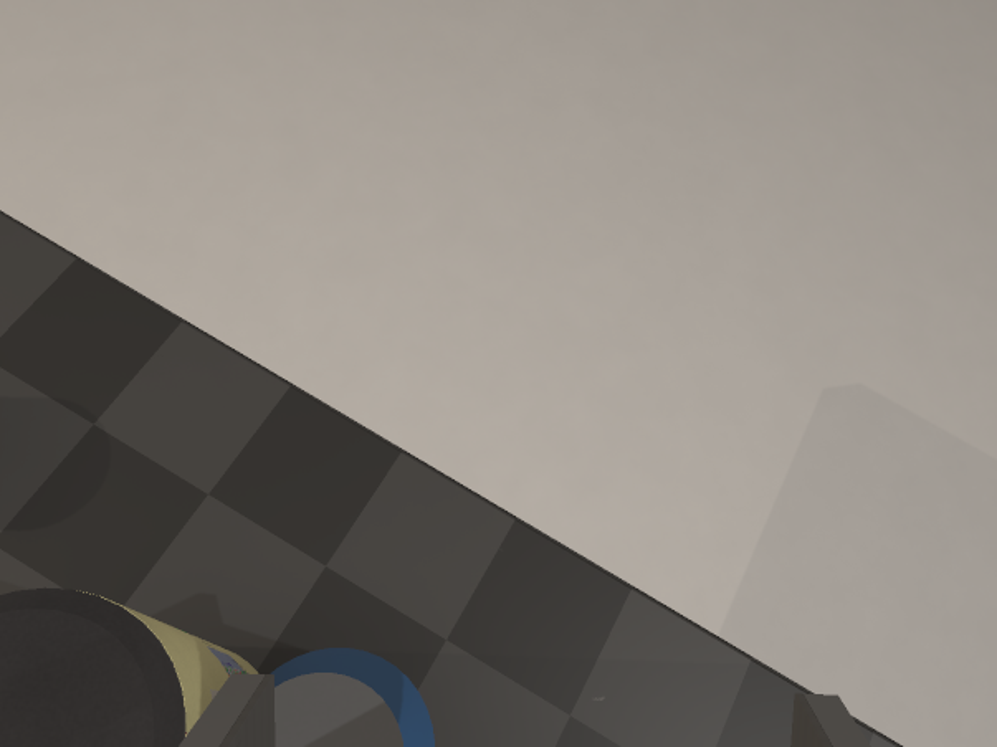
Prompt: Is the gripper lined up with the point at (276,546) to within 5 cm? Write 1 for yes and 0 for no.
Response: 0

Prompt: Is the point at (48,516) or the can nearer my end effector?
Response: Nearer: the can

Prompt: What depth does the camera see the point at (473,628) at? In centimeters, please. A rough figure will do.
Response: Somewhere near 28 cm.

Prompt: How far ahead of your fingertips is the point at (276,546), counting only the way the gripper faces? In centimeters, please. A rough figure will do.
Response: 17 cm ahead.

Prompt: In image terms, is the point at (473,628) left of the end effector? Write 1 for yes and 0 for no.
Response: 1

